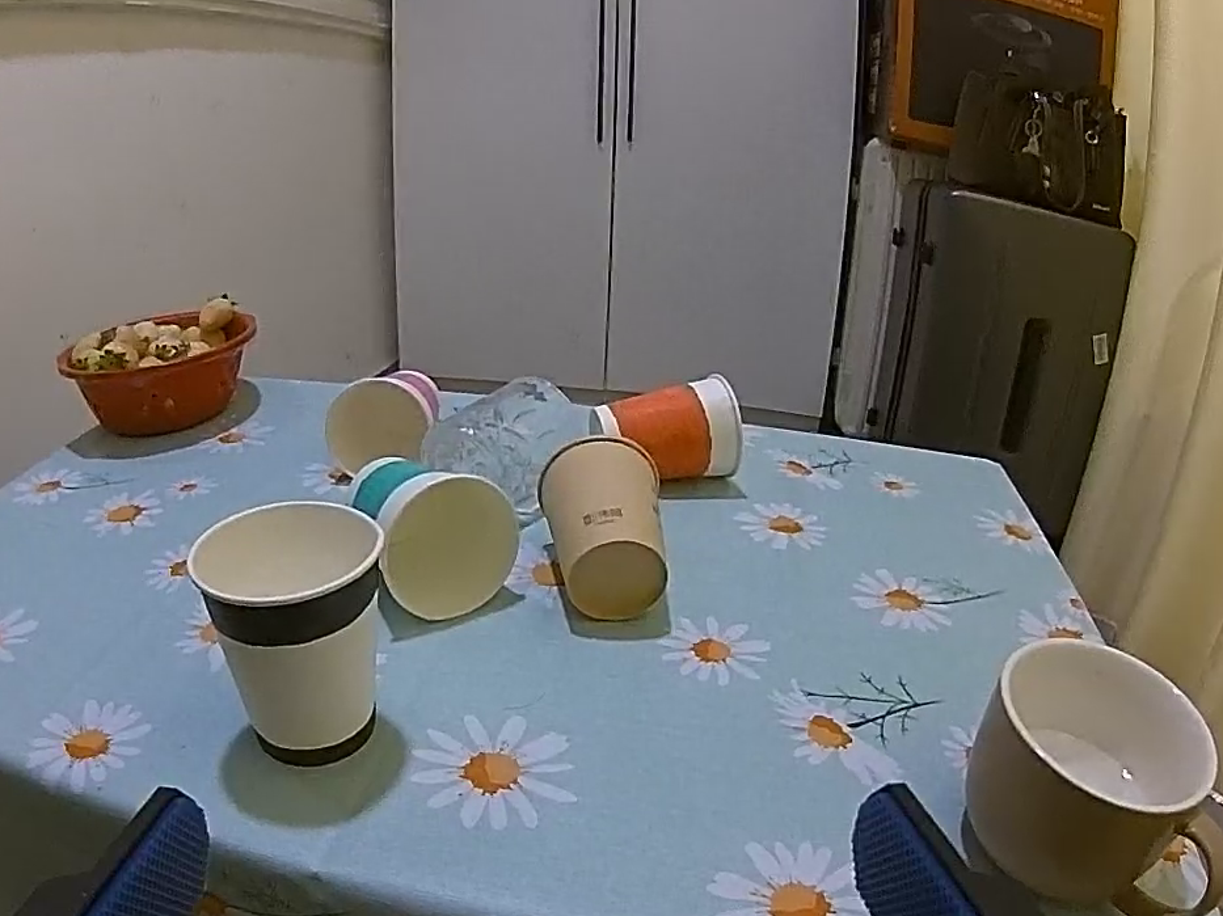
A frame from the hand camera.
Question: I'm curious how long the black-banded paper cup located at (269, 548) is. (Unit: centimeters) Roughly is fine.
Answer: Roughly 11 cm

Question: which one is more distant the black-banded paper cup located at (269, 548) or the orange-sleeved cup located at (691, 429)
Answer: The orange-sleeved cup

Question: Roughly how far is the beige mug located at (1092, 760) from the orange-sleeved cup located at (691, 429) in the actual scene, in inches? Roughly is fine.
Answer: Roughly 13 in

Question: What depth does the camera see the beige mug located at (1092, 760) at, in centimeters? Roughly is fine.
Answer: Roughly 27 cm

